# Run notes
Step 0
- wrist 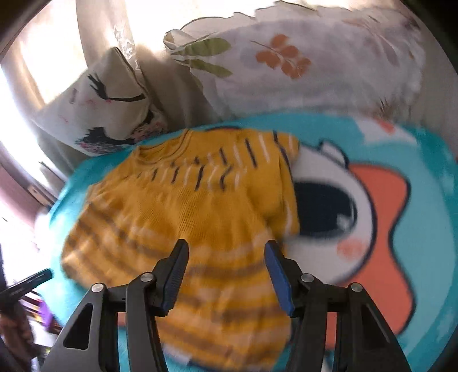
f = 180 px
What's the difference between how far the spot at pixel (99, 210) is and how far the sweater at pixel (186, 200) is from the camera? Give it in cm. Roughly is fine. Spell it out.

Four centimetres.

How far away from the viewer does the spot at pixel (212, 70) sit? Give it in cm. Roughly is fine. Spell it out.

Twenty-four centimetres.

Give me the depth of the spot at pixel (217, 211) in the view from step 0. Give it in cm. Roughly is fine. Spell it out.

Twenty centimetres.

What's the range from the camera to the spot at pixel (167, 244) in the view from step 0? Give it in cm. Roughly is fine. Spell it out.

Nineteen centimetres.

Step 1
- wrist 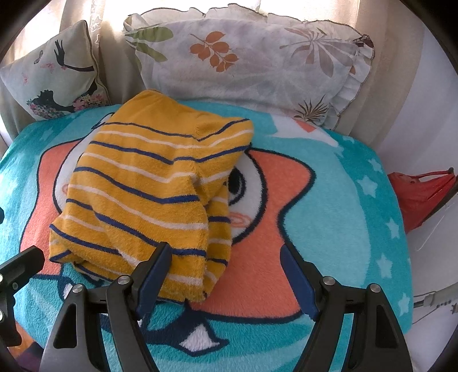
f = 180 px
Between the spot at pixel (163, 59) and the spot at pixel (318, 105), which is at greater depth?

The spot at pixel (318, 105).

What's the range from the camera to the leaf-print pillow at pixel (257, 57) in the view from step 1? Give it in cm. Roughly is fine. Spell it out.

Twenty-three centimetres.

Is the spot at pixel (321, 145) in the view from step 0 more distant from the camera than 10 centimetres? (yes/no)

Yes.

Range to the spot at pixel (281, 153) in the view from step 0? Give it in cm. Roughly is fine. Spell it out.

Twenty-two centimetres.

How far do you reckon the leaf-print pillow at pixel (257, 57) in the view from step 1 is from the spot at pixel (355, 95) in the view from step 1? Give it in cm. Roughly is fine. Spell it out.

Twenty-three centimetres.

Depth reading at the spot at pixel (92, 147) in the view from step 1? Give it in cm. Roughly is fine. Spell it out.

Seventeen centimetres.

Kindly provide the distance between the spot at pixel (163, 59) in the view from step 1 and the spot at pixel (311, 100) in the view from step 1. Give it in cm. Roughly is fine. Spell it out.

Thirty-one centimetres.

